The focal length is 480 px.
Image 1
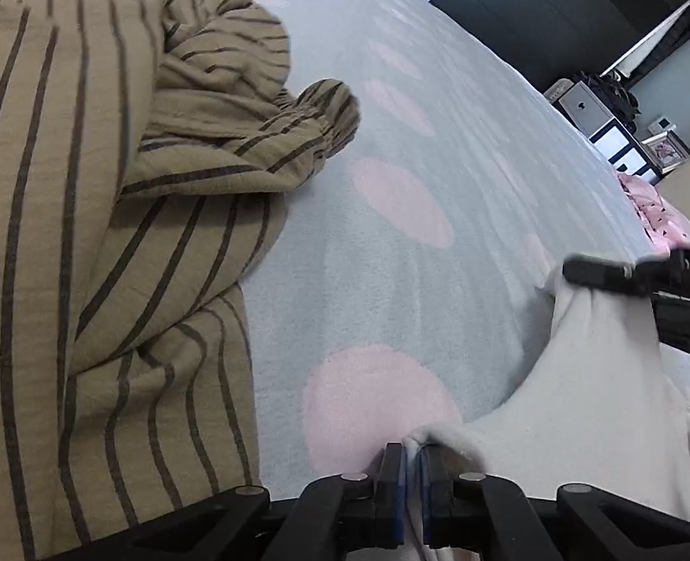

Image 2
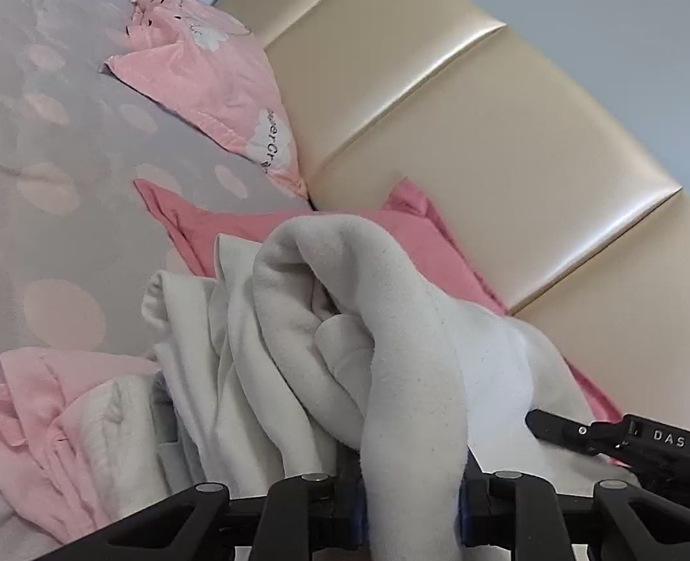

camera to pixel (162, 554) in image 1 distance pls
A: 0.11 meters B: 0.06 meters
B
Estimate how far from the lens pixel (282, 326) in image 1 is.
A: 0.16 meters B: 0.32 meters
A
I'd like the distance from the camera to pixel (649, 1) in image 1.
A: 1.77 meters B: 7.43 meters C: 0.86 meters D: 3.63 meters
A
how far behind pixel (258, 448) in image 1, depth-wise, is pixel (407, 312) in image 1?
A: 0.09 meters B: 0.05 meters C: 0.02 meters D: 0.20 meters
A
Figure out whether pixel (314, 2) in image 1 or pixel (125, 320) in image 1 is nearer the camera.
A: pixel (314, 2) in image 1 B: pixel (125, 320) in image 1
B
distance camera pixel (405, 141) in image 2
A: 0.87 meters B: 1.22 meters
A
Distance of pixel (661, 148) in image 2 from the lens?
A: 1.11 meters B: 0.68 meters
B
